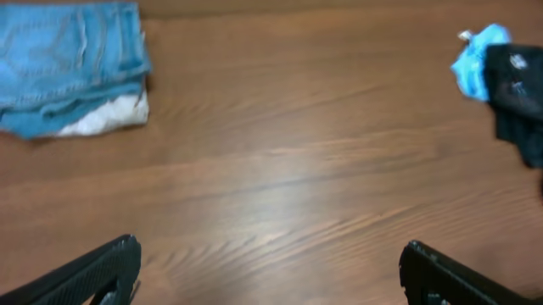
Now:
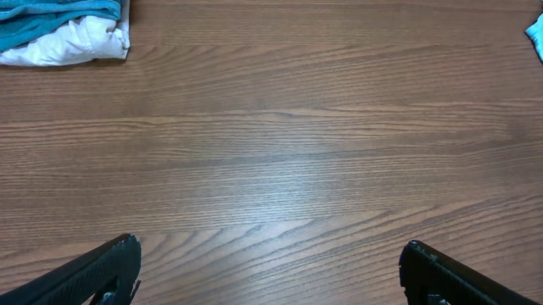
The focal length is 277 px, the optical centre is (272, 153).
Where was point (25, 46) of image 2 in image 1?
[76, 123]
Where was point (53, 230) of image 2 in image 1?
hidden
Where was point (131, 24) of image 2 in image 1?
[148, 95]
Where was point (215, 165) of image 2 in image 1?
[219, 197]
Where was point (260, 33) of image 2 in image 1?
[244, 91]
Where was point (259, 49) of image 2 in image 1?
[244, 104]
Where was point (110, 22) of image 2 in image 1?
[135, 99]
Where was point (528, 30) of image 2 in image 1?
[452, 66]
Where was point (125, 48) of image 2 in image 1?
[146, 115]
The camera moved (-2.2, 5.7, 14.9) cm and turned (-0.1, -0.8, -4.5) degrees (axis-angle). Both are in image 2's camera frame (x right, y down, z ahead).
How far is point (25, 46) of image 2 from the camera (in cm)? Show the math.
Same point in image 1: (76, 123)
Lens distortion: small
Corrected for the turn = (76, 123) rotated by (0.1, 0.8, 4.5) degrees = (85, 108)
Shift in y = 108 − 46 = 62 px
Pixels from centre = 108 − 153 = -45 px
Depth = (focal length × move down − pixels from centre × move ahead) / shift = (277 × 5.7 − (-45) × 14.9) / 62 = (1578.9 − (-670.5)) / 62 = 2249.4 / 62 = 36.3 cm
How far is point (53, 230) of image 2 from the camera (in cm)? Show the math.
Same point in image 1: hidden, so can't triangulate
Estimated depth ≈ 31.8 cm
